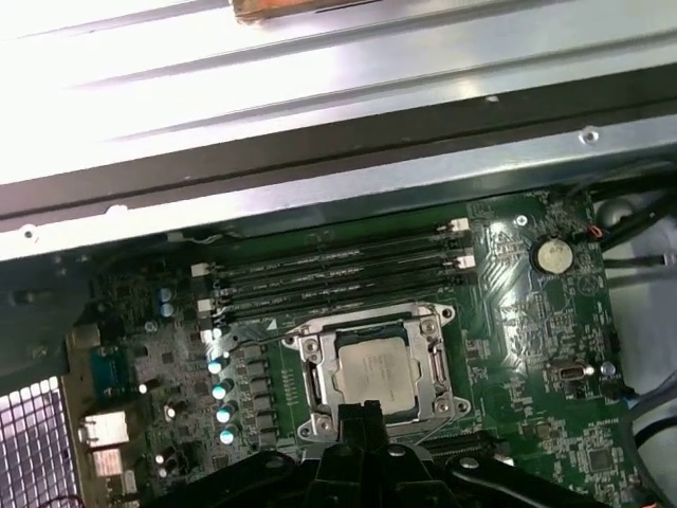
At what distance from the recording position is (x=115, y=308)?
0.830 ft

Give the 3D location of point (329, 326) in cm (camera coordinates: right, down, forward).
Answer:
(-0.4, 4.0, 24.6)

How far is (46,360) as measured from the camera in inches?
8.19

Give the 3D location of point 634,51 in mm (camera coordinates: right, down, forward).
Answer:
(194, -135, 270)

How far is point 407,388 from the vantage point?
0.783 ft

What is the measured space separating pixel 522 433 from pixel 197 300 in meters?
0.20

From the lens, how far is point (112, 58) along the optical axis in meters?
0.28

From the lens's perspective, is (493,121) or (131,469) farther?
(131,469)

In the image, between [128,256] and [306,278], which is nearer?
[128,256]

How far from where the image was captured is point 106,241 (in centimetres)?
10.3

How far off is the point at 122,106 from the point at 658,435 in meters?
0.40

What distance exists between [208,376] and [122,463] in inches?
2.44

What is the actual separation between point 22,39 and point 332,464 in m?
0.34

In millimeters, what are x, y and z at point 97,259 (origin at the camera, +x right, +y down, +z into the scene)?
(-115, 1, 201)

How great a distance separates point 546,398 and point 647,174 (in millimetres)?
151

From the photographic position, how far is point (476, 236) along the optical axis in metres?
0.25

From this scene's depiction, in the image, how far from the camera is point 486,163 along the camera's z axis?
9.8 centimetres

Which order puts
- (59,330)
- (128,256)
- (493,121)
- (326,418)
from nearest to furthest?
1. (493,121)
2. (59,330)
3. (128,256)
4. (326,418)

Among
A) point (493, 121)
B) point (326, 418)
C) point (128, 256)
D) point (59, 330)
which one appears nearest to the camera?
point (493, 121)

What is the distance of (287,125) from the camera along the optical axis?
27.7cm

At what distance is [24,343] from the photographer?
0.17 m

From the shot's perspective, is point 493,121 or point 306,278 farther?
point 306,278

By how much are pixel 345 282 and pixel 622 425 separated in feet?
0.57
